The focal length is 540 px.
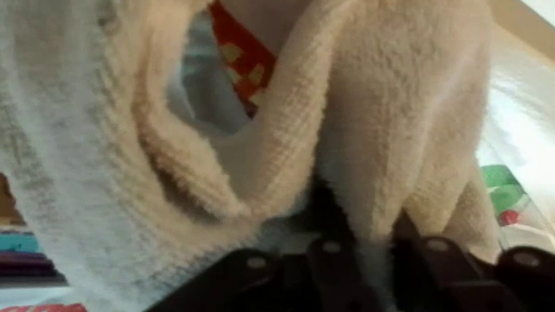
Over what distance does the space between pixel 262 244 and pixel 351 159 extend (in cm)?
3.1

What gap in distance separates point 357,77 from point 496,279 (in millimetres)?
55

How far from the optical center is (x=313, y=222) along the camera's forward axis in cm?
14.2

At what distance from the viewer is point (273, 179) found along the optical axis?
12.4 centimetres

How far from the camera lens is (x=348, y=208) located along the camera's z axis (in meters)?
0.14

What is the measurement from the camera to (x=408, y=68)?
123mm

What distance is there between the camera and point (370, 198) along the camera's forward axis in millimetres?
134

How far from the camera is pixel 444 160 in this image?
0.468 feet

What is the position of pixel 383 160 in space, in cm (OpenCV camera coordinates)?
(2.5, 0.1, 13.0)

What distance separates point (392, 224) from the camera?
14.1 cm

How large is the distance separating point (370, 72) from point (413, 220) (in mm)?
45

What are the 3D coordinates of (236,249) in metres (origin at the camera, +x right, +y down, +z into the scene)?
(-0.010, 0.022, 0.127)

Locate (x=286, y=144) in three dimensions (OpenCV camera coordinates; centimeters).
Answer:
(0.2, -0.3, 12.2)

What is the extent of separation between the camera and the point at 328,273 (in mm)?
116

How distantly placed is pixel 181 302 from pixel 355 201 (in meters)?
0.05

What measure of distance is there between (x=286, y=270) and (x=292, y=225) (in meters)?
0.01

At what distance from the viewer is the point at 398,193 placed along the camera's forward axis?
0.442 feet
